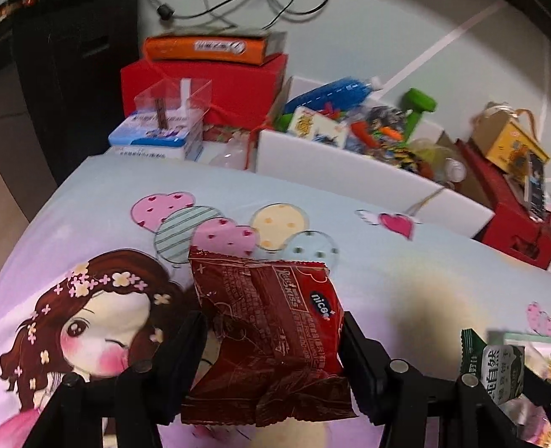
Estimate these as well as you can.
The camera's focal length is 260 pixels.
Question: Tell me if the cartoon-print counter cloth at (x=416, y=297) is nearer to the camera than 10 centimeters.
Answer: no

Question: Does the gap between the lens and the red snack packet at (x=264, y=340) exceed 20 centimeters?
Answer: no

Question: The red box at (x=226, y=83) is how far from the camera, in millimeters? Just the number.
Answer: 397

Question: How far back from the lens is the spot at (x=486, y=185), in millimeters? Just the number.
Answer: 403

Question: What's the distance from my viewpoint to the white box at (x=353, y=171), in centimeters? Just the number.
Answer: 34.5

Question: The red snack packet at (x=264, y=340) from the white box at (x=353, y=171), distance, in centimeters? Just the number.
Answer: 30.6

